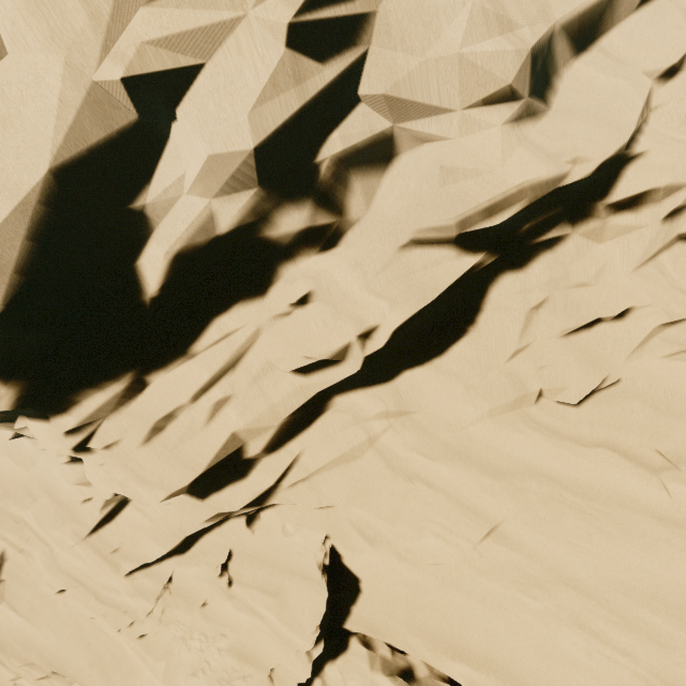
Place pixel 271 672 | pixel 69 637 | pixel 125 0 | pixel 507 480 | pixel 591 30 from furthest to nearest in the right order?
pixel 69 637 > pixel 271 672 > pixel 507 480 > pixel 591 30 > pixel 125 0

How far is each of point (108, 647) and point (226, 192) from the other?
51.7 ft

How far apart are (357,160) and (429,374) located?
512 cm

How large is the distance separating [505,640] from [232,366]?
8.52 meters

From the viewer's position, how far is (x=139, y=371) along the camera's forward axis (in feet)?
22.9

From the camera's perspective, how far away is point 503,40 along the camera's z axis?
4.90 meters

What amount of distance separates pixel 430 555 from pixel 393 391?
395 cm

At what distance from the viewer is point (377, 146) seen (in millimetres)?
5434

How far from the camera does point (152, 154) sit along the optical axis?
5.04 meters

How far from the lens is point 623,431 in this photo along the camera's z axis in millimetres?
8250

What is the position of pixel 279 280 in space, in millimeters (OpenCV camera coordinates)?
(-1271, -1250, 6836)

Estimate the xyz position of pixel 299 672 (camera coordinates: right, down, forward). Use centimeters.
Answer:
(-110, 836, 870)

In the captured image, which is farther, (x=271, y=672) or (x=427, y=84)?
(x=271, y=672)

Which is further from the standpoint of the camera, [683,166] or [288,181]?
[683,166]

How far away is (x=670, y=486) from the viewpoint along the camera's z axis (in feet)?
25.3

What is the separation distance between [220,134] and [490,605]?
10.7 meters

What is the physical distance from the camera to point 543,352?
8.12 metres

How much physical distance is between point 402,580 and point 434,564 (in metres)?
1.17

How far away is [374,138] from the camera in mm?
5305

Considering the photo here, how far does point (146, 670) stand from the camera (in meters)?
10.3

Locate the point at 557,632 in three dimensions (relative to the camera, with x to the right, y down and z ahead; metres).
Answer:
(4.65, 6.28, 7.43)

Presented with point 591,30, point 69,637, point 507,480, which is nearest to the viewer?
point 591,30

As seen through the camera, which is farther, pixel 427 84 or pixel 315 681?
pixel 315 681
